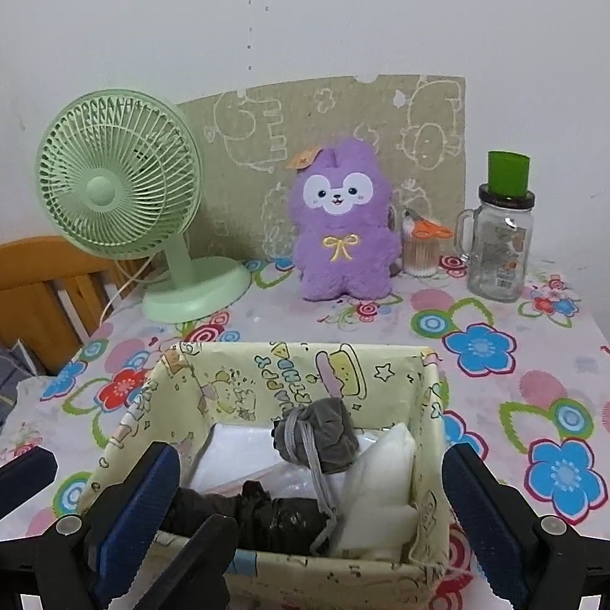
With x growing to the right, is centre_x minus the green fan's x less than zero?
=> No.
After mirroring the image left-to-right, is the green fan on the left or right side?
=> Right.
